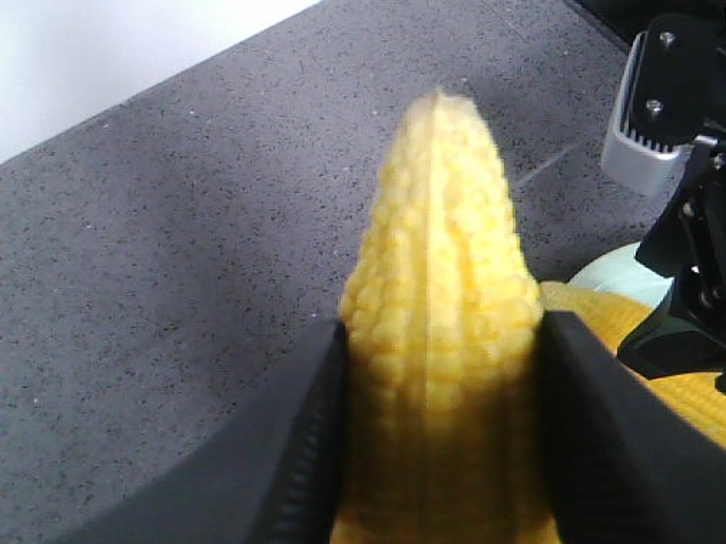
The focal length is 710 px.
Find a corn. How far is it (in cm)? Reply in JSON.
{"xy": [440, 308], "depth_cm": 10.4}
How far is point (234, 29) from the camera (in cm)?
53.1
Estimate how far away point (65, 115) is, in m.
0.485
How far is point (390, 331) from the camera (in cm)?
10.4
